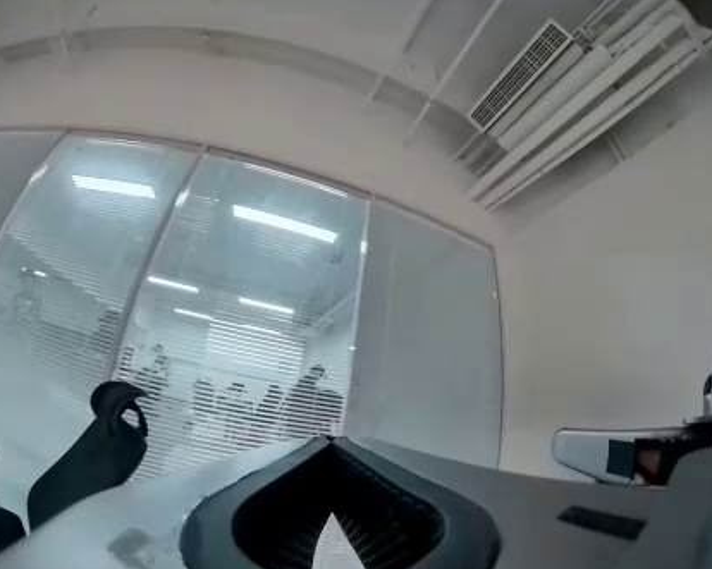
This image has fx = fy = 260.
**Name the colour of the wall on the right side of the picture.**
Off-white or light grey

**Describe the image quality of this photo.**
Slightly soft, with wide-angle distortion

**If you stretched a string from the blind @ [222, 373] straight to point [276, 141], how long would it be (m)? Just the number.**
1.40

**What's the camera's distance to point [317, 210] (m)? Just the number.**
1.44

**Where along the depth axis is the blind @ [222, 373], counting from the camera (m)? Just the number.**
0.96

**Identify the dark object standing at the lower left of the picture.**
It is a black chair with a headrest.

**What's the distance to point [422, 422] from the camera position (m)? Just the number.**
1.27

